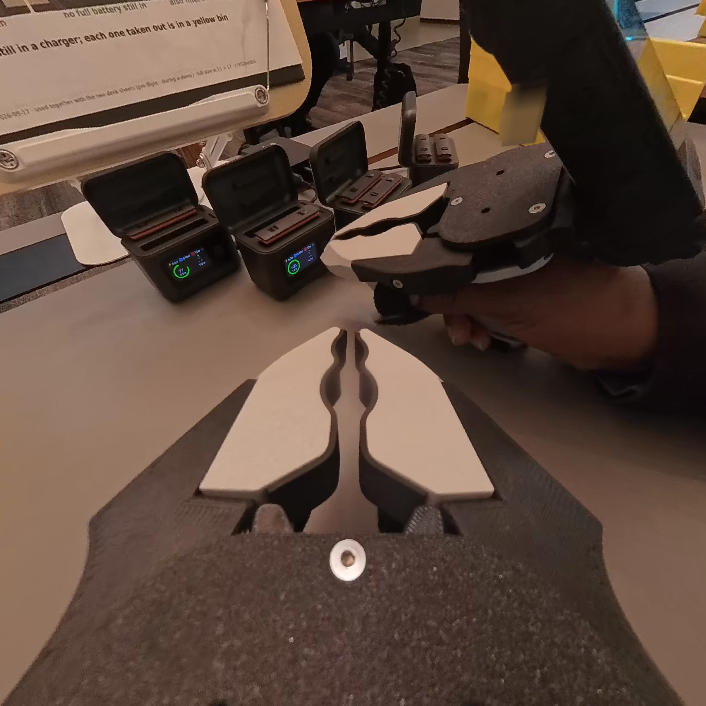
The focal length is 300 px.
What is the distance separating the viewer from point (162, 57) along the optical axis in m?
0.23

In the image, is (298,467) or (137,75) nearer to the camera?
(298,467)

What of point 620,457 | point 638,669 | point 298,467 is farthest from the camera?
point 620,457

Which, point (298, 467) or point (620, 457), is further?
point (620, 457)

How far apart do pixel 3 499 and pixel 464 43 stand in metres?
1.42

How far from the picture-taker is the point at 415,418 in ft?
0.27

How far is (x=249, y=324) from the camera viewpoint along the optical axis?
24.4 centimetres

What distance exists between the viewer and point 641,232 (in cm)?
10.8

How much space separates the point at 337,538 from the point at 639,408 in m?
0.22

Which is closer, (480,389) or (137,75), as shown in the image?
(480,389)

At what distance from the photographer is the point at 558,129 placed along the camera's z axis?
0.310 feet

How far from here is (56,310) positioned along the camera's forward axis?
26.6 centimetres

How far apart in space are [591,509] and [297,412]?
165mm

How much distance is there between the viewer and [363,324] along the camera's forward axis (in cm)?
23.7

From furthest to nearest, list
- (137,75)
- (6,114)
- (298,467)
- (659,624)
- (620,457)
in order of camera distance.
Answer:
(137,75), (6,114), (620,457), (659,624), (298,467)

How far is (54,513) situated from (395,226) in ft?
0.81

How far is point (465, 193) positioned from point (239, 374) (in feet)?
0.59

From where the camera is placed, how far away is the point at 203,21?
24.2 cm

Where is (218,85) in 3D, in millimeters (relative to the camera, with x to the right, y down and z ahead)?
(-115, -228, 256)

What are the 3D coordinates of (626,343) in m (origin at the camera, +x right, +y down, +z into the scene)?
(0.134, -0.004, 0.147)

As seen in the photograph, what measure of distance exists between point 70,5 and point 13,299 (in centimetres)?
24.3

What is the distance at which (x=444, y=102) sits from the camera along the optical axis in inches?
22.54

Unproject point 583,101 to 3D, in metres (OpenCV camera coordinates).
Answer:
(0.067, -0.073, 0.087)
